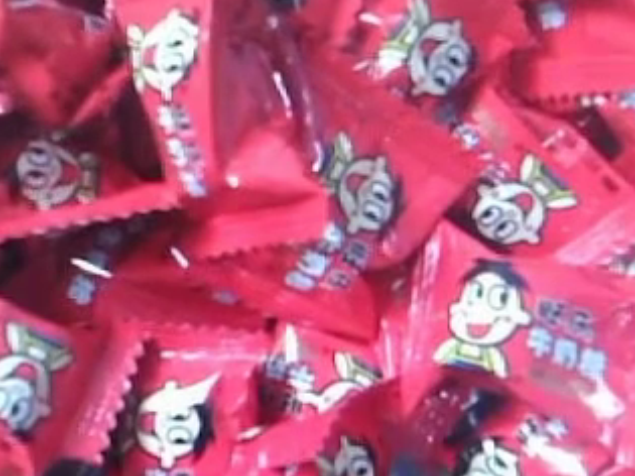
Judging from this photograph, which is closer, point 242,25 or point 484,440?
point 242,25

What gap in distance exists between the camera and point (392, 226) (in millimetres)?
150

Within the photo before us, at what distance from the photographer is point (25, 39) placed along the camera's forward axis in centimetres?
14.0

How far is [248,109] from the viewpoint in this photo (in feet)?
0.446

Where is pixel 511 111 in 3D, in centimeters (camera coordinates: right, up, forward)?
(2.9, 1.9, 15.3)

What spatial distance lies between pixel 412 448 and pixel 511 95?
57mm

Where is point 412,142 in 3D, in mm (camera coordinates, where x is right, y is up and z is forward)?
(14, 14, 150)

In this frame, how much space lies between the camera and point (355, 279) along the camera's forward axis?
148 mm

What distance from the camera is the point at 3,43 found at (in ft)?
0.456

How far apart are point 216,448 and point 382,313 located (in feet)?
0.110

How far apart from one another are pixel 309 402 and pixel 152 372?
25mm

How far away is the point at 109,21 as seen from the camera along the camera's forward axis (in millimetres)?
148

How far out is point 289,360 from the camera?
0.521ft

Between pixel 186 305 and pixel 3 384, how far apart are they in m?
0.032

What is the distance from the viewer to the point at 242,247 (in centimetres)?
14.5

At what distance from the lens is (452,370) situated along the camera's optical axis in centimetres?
14.2

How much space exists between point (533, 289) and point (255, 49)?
0.169 feet

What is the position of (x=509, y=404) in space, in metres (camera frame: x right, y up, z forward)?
(0.030, -0.026, 0.156)
